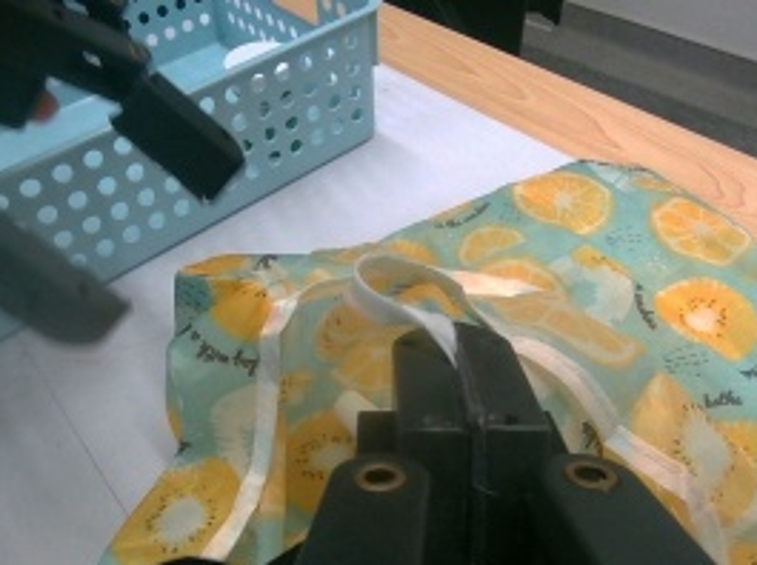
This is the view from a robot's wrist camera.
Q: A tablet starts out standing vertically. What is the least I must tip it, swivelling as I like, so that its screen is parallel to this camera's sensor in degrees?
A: 44
